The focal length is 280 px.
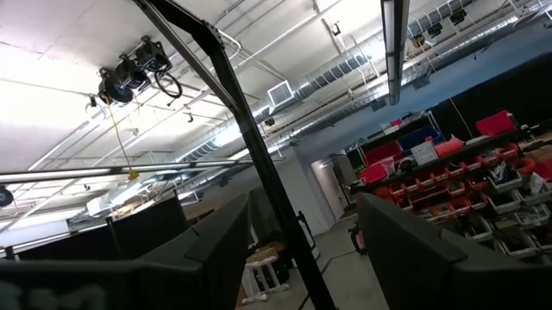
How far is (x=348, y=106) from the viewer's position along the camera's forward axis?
4980 mm

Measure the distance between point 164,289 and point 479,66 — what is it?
552.4 cm

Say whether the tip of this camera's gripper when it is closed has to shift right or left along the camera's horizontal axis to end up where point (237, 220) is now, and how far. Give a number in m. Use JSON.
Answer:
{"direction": "left", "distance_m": 0.022}

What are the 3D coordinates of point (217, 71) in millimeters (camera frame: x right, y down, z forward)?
(-150, -217, 706)

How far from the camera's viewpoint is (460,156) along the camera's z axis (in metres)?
1.88

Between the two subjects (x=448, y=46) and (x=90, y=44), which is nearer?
(x=90, y=44)

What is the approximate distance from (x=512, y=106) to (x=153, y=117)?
4956 mm

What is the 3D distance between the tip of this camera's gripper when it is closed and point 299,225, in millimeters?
570

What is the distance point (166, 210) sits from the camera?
2.04 meters

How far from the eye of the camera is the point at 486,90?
408.2 centimetres

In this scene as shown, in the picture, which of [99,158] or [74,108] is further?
[99,158]

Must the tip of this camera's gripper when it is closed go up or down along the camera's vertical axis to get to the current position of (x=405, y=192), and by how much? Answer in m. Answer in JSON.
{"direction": "down", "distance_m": 0.252}

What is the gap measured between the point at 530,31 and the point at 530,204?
3.89m

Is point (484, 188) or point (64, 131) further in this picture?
point (64, 131)

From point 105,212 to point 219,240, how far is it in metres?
5.85

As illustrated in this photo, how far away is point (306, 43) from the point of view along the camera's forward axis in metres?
3.58

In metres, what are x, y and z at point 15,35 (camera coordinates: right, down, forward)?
(-1.848, -0.853, 1.954)

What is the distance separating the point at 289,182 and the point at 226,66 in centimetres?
511.6

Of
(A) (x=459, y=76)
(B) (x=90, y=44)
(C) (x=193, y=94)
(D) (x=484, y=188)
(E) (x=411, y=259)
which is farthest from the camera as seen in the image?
(A) (x=459, y=76)

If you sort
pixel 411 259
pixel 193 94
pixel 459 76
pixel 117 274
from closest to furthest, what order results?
1. pixel 117 274
2. pixel 411 259
3. pixel 193 94
4. pixel 459 76

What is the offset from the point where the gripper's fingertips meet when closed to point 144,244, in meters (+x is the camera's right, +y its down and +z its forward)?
(-0.944, 0.599, 1.842)

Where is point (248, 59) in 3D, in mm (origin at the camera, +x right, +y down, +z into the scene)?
(-340, -1166, 3354)

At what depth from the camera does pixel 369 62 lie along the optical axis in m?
3.91

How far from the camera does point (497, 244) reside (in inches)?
69.91

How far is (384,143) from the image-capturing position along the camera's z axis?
4.25 metres

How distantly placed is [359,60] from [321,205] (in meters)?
2.81

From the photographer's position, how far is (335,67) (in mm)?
3910
